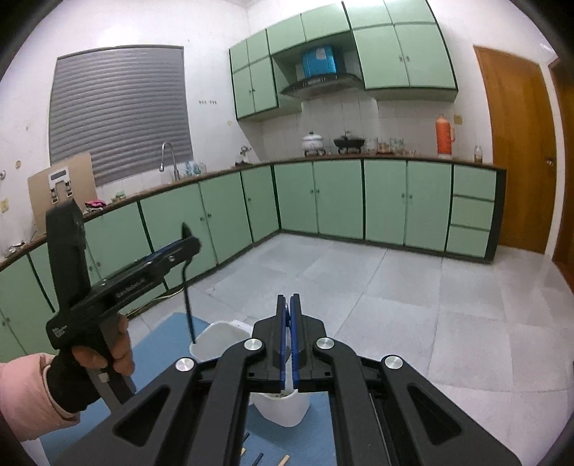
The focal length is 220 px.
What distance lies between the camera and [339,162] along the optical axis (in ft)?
5.656

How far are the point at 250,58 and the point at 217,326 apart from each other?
2699 millimetres

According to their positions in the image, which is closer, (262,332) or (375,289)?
(262,332)

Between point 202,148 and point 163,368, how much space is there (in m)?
2.192

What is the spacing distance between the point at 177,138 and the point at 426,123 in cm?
239.7

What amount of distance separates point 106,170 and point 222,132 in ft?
4.422

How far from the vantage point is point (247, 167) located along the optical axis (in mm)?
1903

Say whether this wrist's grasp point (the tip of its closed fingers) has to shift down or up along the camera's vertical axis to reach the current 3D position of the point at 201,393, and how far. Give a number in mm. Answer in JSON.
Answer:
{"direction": "down", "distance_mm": 19}

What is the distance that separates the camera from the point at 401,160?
1.410 metres

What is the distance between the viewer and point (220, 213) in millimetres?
1713

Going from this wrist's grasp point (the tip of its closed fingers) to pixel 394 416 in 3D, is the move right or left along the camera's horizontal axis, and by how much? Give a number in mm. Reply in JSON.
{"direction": "right", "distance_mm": 33}

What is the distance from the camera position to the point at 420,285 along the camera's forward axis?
1230 mm

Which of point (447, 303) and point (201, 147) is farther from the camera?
point (201, 147)

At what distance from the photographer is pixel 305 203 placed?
211.0cm

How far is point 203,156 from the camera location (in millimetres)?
2053

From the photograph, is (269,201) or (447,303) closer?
(447,303)

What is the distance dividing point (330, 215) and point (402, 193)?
0.702m

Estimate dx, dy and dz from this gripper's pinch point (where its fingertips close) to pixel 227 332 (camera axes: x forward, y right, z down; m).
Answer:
(0.152, -0.084, 0.086)

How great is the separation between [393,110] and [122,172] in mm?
2550

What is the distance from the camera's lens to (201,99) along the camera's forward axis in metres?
1.852

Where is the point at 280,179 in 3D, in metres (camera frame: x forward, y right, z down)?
(2.161, -0.068, -0.656)

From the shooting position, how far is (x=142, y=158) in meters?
1.539

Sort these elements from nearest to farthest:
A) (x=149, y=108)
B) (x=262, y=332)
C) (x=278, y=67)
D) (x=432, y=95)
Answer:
(x=262, y=332) < (x=432, y=95) < (x=149, y=108) < (x=278, y=67)

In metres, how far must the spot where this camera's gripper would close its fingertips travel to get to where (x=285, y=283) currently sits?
1.387

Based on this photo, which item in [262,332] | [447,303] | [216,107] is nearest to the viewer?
[262,332]

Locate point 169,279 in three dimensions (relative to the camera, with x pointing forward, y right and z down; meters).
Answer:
(1.430, -0.859, 0.253)

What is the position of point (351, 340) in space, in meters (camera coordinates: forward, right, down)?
(0.961, 0.309, 0.462)
